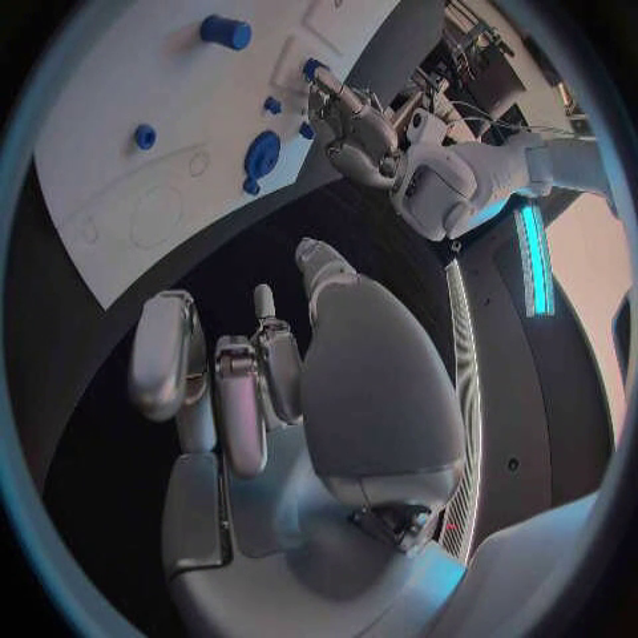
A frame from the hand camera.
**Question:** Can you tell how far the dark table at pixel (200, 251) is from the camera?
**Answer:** The dark table at pixel (200, 251) lies at roughly 254 mm from the camera.

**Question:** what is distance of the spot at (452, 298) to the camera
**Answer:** The camera's distance to the spot at (452, 298) comes out to 1899 mm.

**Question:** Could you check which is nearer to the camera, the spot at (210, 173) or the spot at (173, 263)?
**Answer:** Between the spot at (173, 263) and the spot at (210, 173), the nearer to the camera turns out to be the spot at (210, 173).

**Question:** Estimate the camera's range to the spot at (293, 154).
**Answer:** Looking through the camera, the spot at (293, 154) is about 282 mm away.

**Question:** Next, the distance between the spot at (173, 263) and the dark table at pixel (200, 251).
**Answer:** The actual distance between the spot at (173, 263) and the dark table at pixel (200, 251) is close to 52 mm.

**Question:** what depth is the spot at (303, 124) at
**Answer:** In this image, the depth of the spot at (303, 124) is roughly 231 mm.

